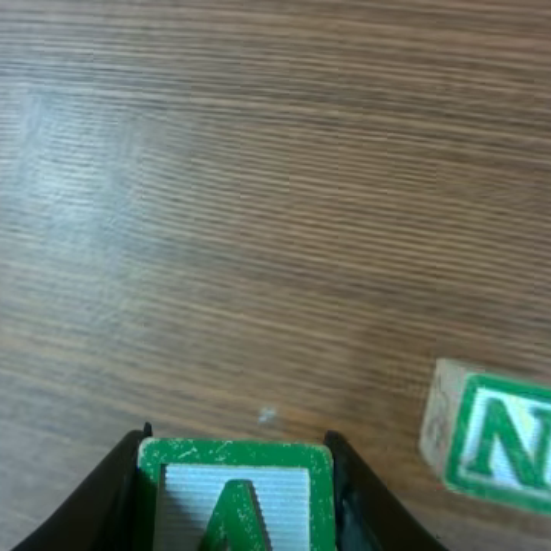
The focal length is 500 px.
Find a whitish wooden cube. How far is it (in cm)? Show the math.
Location: (507, 426)
Endpoints: (488, 500), (519, 380)
Apparent size = sqrt((519 - 488)^2 + (500 - 380)^2) = 124 px
Actual size ≈ 3.1 cm
Depth = focal length * actual size / apparent size = 500 * 3.1 / 124 = 12.5 cm
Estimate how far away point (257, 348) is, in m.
0.164
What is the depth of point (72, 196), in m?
0.178
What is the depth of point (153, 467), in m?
0.078
